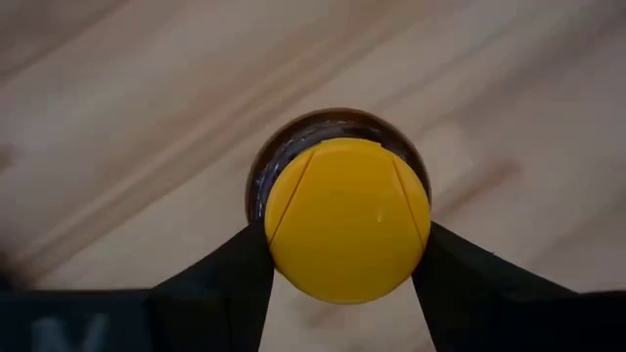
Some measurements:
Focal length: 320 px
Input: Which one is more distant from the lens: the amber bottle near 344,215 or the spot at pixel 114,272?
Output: spot at pixel 114,272
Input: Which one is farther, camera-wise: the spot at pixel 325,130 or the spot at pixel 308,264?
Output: spot at pixel 325,130
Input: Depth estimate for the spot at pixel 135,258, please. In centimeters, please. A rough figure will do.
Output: 22
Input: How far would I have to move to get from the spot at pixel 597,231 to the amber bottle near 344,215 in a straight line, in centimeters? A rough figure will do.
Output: 28
